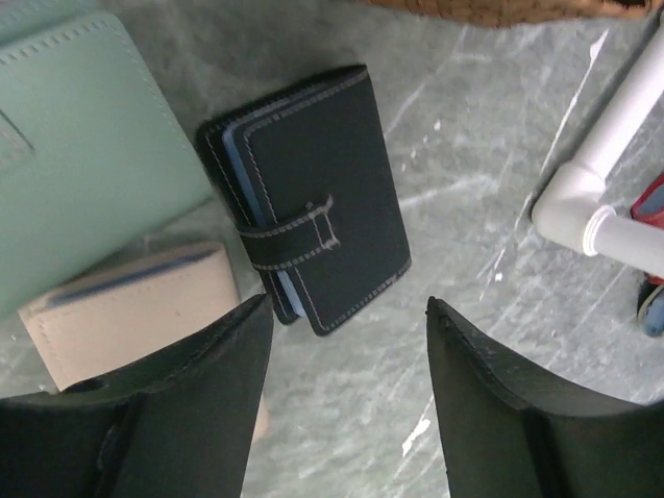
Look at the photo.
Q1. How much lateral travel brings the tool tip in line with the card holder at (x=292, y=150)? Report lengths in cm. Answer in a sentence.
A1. Relative to the jaws, the side-to-side position of the card holder at (x=292, y=150) is 2.3 centimeters to the left.

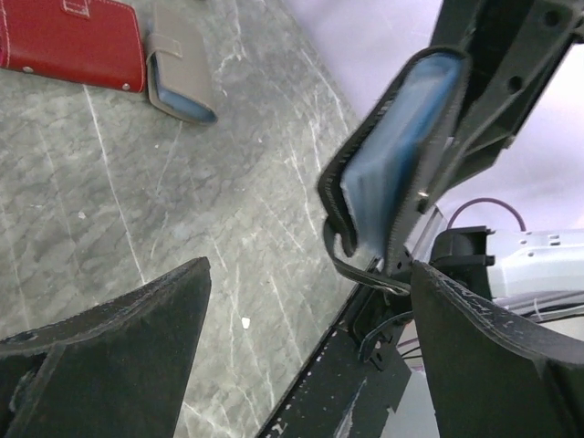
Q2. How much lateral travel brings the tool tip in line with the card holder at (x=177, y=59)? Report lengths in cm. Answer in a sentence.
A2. Relative to the jaws, the side-to-side position of the card holder at (x=177, y=59) is 13.7 centimeters to the left.

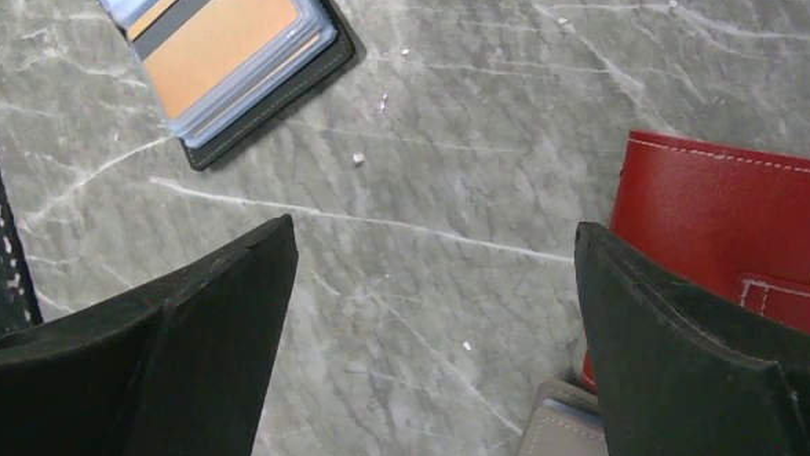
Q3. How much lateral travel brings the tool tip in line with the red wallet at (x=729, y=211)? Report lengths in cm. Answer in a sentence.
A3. Relative to the jaws, the side-to-side position of the red wallet at (x=729, y=211) is 10.1 centimeters to the right.

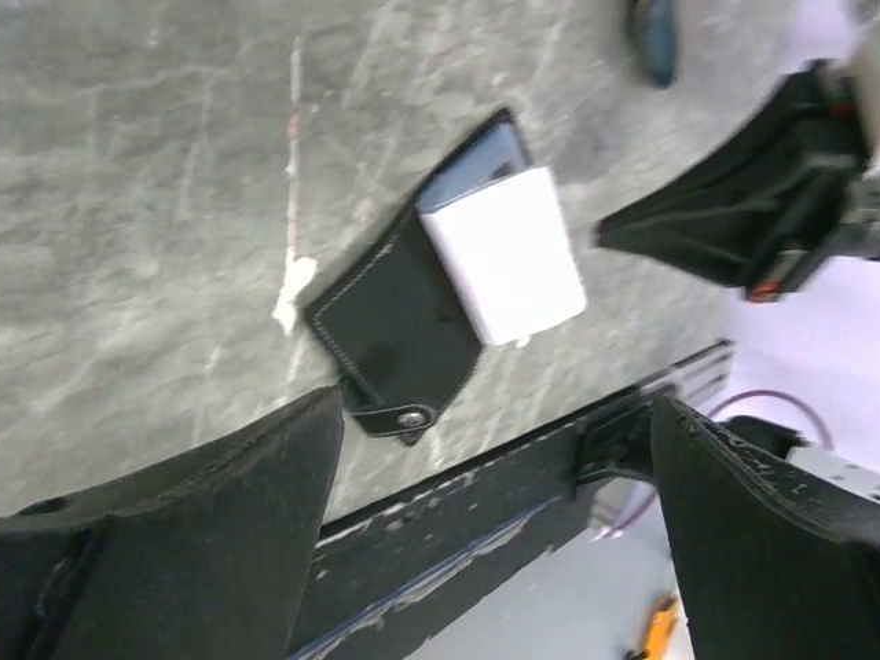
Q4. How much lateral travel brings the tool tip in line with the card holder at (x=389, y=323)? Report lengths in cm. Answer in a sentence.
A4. Relative to the jaws, the side-to-side position of the card holder at (x=389, y=323) is 5.5 centimeters to the left.

